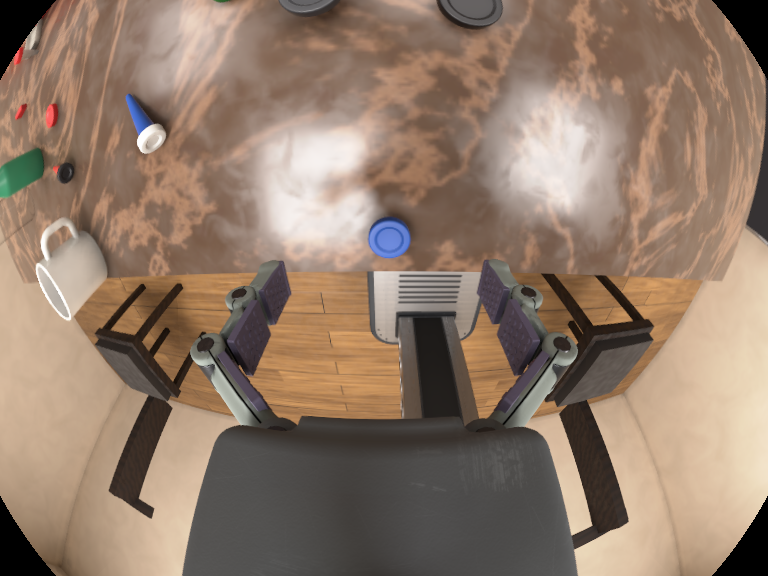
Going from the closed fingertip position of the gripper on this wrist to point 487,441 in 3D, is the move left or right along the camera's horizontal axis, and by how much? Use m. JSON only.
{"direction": "right", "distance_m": 0.021}

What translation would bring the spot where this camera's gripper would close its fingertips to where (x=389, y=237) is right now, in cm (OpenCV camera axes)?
(0.4, -3.2, 5.8)

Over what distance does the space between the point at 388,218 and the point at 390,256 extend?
0.100 feet

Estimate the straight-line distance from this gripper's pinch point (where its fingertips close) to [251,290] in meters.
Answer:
0.068

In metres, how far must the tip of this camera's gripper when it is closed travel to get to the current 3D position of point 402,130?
0.104

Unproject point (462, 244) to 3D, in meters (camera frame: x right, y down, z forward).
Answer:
(0.065, -0.036, 0.210)

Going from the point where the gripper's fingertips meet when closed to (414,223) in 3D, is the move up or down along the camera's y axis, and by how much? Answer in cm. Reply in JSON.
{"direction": "up", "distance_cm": 4.4}

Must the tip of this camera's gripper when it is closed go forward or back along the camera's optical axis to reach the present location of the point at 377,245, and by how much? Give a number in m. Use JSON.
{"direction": "forward", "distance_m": 0.061}

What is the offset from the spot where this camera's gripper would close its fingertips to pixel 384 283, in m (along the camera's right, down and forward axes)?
(0.002, -0.008, 0.722)

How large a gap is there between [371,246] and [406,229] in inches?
1.18

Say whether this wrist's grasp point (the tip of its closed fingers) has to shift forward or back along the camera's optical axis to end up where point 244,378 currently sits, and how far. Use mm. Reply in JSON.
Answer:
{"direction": "back", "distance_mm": 67}

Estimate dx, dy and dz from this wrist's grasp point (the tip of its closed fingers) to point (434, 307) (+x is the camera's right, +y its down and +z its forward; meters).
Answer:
(0.180, 0.076, 0.782)

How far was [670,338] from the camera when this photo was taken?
4.950 feet

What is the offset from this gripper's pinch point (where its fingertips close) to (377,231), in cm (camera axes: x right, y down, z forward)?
(-0.5, -3.5, 5.3)

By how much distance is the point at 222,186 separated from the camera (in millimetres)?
177

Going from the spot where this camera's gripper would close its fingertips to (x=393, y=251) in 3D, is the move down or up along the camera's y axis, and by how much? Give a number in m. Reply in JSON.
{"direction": "up", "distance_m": 0.022}

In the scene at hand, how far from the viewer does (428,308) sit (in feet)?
3.032

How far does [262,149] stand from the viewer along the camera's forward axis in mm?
163

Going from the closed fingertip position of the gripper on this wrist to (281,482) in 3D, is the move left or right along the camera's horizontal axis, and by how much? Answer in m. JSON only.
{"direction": "left", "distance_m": 0.019}

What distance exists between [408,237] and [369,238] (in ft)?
0.097
